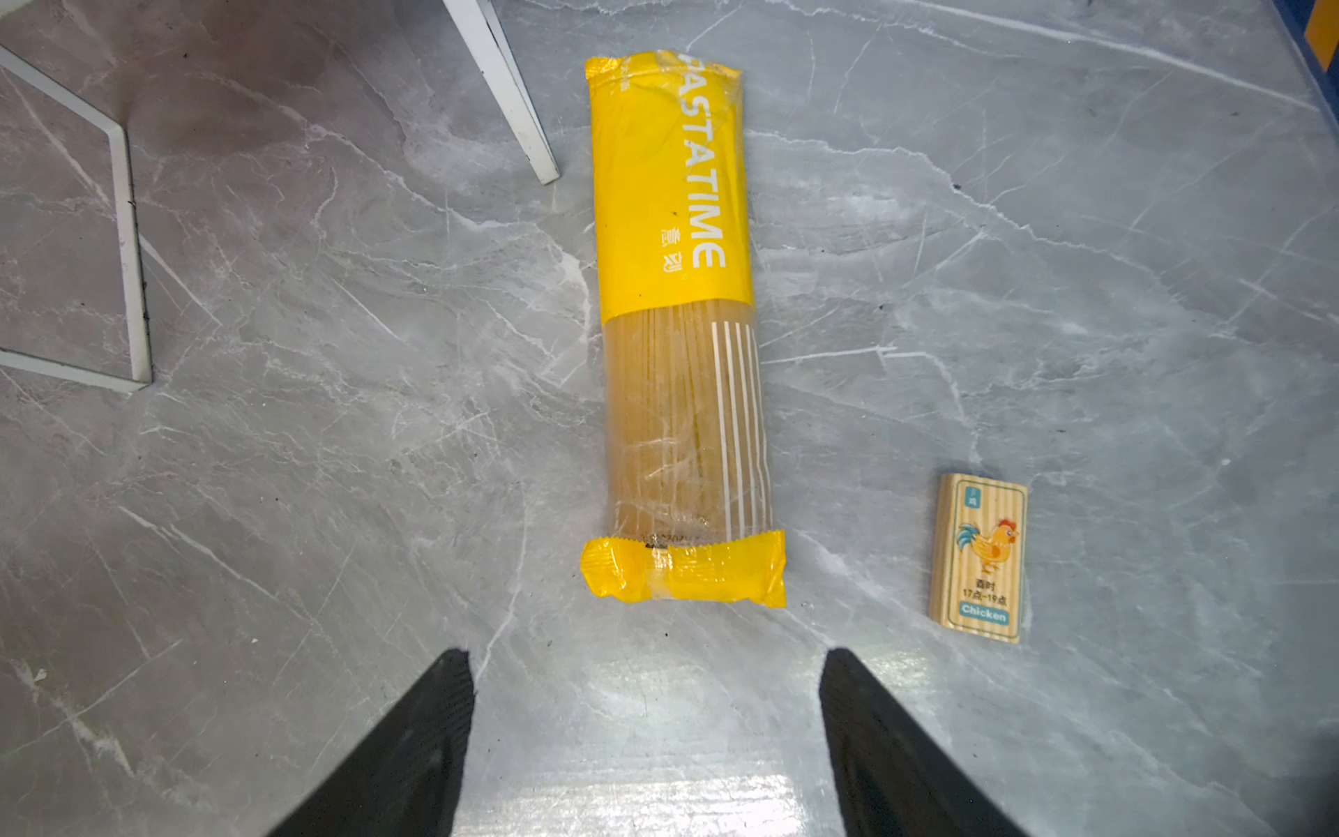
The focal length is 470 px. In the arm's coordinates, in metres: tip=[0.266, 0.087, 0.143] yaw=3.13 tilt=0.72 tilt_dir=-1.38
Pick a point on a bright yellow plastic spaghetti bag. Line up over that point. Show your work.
Bright yellow plastic spaghetti bag: pixel (694, 545)
Where the gripper would land: (691, 596)
Offset right in the image ~ 0.003 m
Offset up in the image ~ 0.019 m
Image right, in the arm's axes = (cos(yaw), sin(yaw)) = (cos(3.13), sin(3.13)) = (-1.000, 0.012)
Image up, in the arm's axes = (-sin(yaw), cos(yaw)) = (-0.012, -1.000)
Move = offset right * image right + offset up * image up = 0.003 * (-1.000, 0.012) + 0.019 * (-0.012, -1.000) = (-0.003, -0.019) m
Target = tip + move = (0.266, 0.087) + (-0.003, -0.019) = (0.263, 0.068) m
Distance to move = sqrt((-0.003)**2 + (-0.019)**2) = 0.019 m
Lined up to begin with (within 0.02 m)? 0.019 < 0.02, so yes
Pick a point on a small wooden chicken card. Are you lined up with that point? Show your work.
Small wooden chicken card: pixel (983, 507)
Where the gripper would land: (691, 596)
Offset right in the image ~ 0.123 m
Offset up in the image ~ 0.032 m
Image right, in the arm's axes = (cos(yaw), sin(yaw)) = (cos(3.13), sin(3.13)) = (-1.000, 0.012)
Image up, in the arm's axes = (-sin(yaw), cos(yaw)) = (-0.012, -1.000)
Move = offset right * image right + offset up * image up = 0.123 * (-1.000, 0.012) + 0.032 * (-0.012, -1.000) = (-0.123, -0.031) m
Target = tip + move = (0.266, 0.087) + (-0.123, -0.031) = (0.143, 0.056) m
Distance to move = sqrt((-0.123)**2 + (-0.031)**2) = 0.127 m
Lined up (within 0.02 m)? 0.127 >= 0.02, so no
